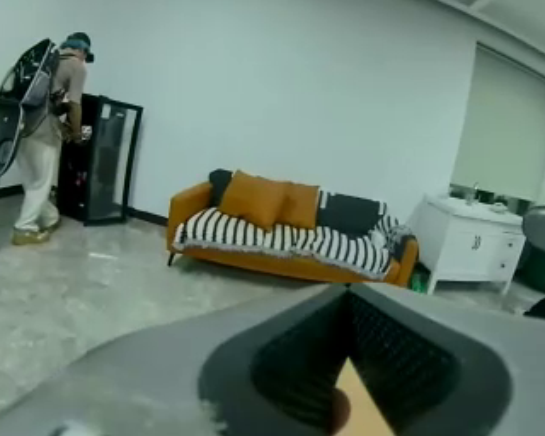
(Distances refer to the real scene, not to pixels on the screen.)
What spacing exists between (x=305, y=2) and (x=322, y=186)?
5.144 ft

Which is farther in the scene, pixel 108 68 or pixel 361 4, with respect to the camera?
pixel 108 68

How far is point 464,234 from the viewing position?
1.667 metres

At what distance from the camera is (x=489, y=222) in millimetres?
1611

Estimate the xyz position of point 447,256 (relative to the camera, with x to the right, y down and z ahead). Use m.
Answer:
(1.319, 0.363, 1.744)

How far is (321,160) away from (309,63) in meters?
0.805

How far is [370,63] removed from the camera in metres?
1.716

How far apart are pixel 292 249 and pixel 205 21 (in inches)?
75.87

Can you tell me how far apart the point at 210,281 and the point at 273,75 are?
157.5 centimetres

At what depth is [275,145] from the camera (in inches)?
79.75

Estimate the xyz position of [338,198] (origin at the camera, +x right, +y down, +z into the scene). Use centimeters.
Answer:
(52.9, -14.9, 206.2)

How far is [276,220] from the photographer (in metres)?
1.886

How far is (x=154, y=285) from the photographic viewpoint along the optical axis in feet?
5.228

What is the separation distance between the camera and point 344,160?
1.997 metres

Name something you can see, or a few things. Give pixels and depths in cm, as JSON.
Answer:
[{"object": "striped sofa", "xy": [292, 230], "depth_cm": 182.9}]

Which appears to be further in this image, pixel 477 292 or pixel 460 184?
pixel 460 184

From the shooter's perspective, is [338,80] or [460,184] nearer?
[338,80]

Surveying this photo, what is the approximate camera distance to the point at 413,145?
1884mm
